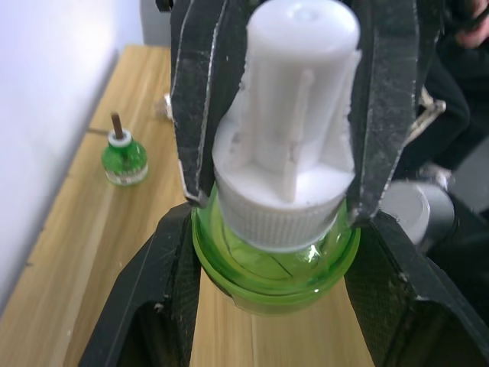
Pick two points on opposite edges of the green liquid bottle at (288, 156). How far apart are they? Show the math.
Real size ≈ 2.8 cm
Edges: (213, 156), (352, 157)
Apparent size = √((352 − 213)² + (157 − 156)²) = 139 px
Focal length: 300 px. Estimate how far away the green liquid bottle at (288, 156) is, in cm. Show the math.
Depth = focal length × real size / apparent size = 300 × 2.8 / 139 = 6.0 cm
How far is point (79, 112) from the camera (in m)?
0.378
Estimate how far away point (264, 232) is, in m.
0.058
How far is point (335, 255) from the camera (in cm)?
6.9
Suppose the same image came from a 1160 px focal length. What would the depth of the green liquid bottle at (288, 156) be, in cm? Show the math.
Depth = focal length × real size / apparent size = 1160 × 2.8 / 139 = 23.4 cm
